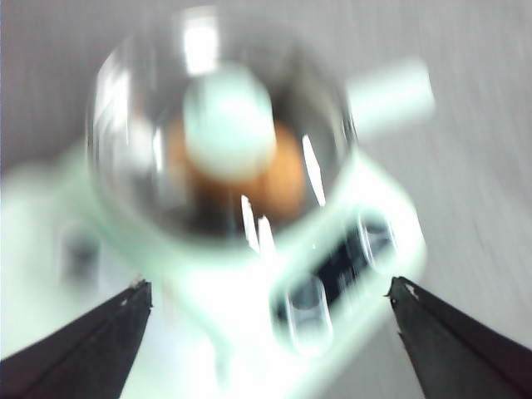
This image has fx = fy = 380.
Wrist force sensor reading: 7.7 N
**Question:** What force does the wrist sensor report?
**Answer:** The wrist sensor reports a force of 7.7 N.

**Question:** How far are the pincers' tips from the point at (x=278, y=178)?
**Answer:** 12 centimeters

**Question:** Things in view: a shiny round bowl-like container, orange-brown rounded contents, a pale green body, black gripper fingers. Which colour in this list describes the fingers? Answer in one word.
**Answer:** Black

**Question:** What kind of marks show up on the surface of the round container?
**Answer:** Bright, blurry light reflections

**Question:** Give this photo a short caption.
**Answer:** Blurry view of a pale green object with a round container

